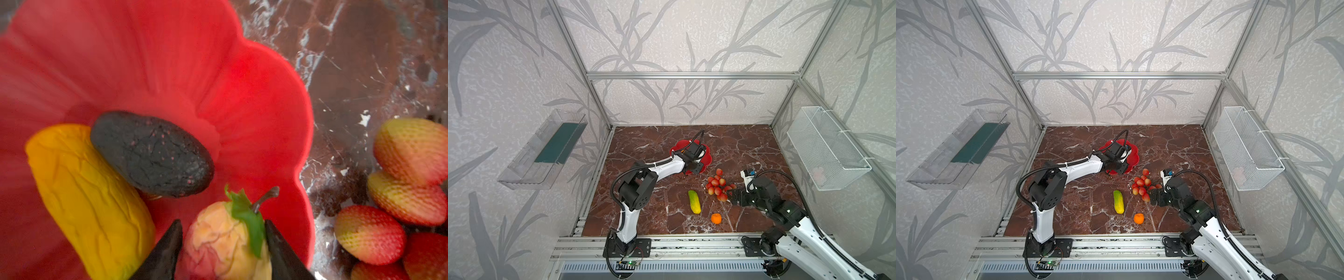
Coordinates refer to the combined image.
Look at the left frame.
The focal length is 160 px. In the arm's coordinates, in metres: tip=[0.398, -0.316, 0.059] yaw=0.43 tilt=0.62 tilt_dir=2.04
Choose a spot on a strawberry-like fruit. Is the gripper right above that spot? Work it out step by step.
Strawberry-like fruit: pixel (371, 235)
Spot straight below the gripper: (221, 230)
Gap right in the image: about 0.100 m
Gap up in the image: about -0.008 m
Image right, in the arm's axes = (cos(yaw), sin(yaw)) = (cos(0.43), sin(0.43)) = (0.909, 0.417)
Image up, in the arm's axes = (-sin(yaw), cos(yaw)) = (-0.417, 0.909)
Move = gap right * image right + gap up * image up = 0.100 * (0.909, 0.417) + (-0.008) * (-0.417, 0.909) = (0.094, 0.034) m
New position = tip + move = (0.398, -0.316) + (0.094, 0.034) = (0.492, -0.282) m
Distance to move = sqrt(0.094^2 + 0.034^2) = 0.100 m
Lined up (within 0.02 m)? 0.100 >= 0.02, so no
